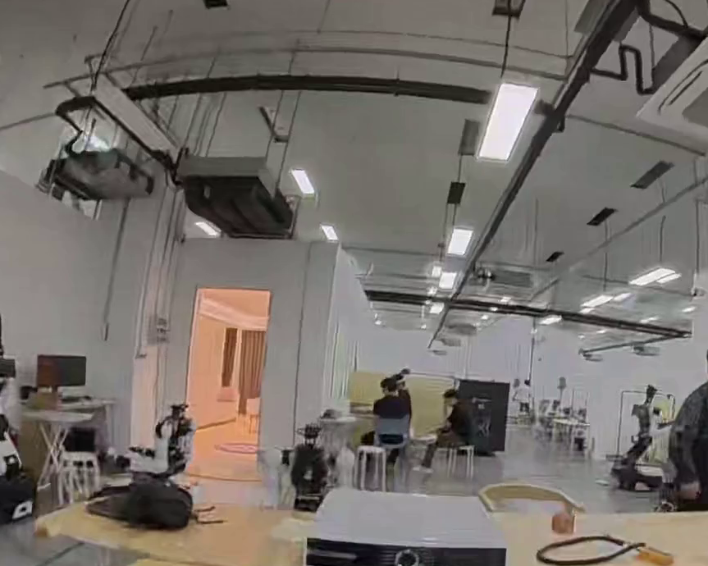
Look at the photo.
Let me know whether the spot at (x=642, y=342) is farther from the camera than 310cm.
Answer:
yes
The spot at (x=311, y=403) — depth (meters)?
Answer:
6.049
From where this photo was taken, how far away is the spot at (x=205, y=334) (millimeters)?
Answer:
6662
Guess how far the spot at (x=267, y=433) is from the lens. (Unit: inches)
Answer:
237.0
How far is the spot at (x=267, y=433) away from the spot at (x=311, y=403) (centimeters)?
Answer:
73.9
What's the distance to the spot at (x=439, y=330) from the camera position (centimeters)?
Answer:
813.3
